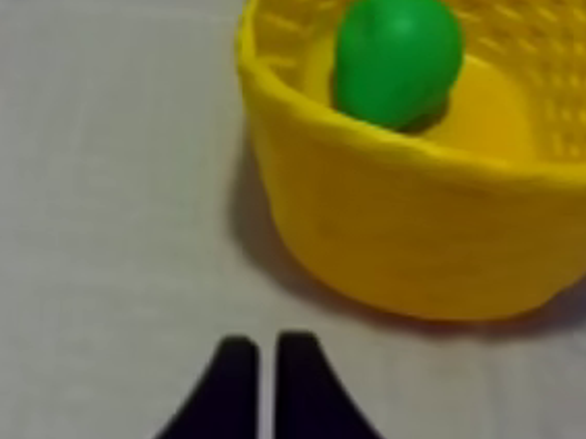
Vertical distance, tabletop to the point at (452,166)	4 in.
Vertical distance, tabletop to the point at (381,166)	4 in.
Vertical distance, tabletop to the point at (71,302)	0 in.
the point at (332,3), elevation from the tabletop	1 in.
